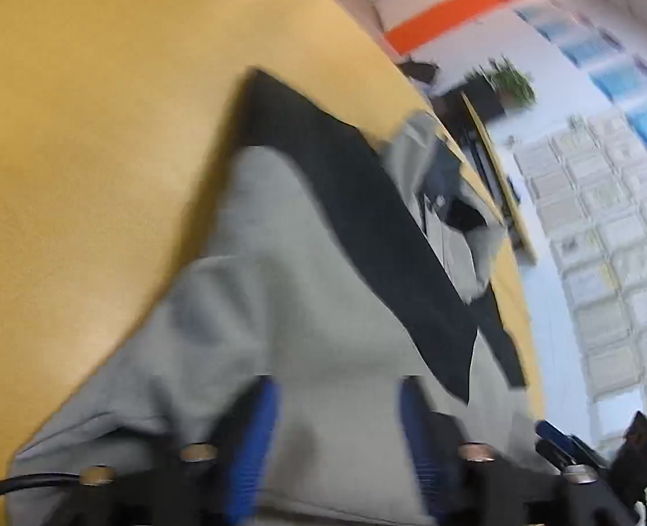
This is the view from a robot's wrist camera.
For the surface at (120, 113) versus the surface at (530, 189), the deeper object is the surface at (530, 189).
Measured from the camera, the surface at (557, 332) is 1.566 meters away.
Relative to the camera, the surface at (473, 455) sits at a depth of 0.071 meters.
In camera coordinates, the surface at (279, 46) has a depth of 0.351 meters.
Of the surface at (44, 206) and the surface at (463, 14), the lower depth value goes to the surface at (44, 206).
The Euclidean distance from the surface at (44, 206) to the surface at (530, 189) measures 2.471 meters.
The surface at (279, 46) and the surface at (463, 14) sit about 4.681 meters from each other.
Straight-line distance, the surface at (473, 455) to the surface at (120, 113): 0.229 meters.
